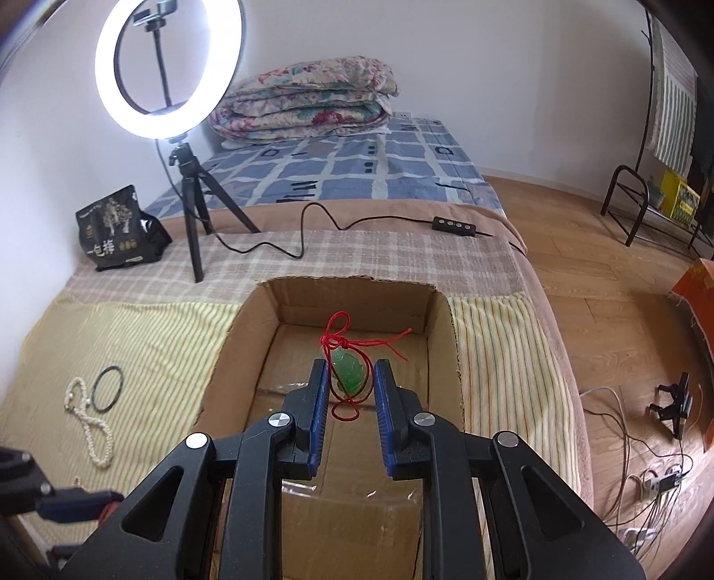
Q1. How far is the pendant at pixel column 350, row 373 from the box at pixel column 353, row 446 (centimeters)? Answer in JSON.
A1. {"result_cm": 11.2}

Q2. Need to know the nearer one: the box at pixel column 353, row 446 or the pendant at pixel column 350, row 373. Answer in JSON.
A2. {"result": "pendant"}

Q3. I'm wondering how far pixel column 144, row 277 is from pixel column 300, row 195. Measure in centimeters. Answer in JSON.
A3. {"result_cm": 35.7}

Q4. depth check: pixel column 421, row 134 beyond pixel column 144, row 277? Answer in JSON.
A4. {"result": true}

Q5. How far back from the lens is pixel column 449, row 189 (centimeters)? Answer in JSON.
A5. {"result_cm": 53.7}

